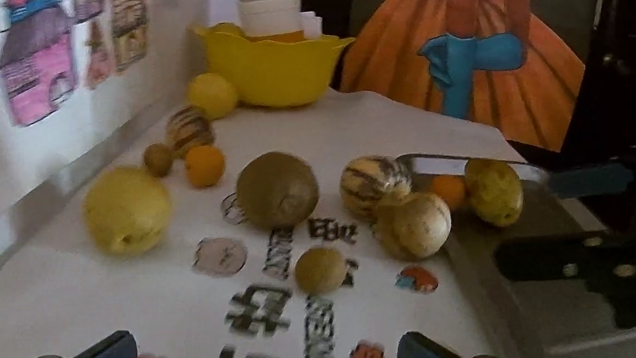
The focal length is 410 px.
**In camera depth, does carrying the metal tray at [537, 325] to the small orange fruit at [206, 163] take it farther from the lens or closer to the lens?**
farther

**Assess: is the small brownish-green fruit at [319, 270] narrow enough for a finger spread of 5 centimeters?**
yep

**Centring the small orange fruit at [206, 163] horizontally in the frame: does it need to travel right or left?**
right

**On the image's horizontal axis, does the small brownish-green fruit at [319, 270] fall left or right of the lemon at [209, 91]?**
right

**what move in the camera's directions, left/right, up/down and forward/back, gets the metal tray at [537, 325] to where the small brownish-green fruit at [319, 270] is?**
14.7 centimeters left; 3.9 centimeters up; 0.5 centimeters forward

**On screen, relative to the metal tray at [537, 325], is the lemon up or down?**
up

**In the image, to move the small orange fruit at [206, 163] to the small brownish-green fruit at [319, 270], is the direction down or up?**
down

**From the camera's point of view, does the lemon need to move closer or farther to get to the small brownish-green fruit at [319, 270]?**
closer

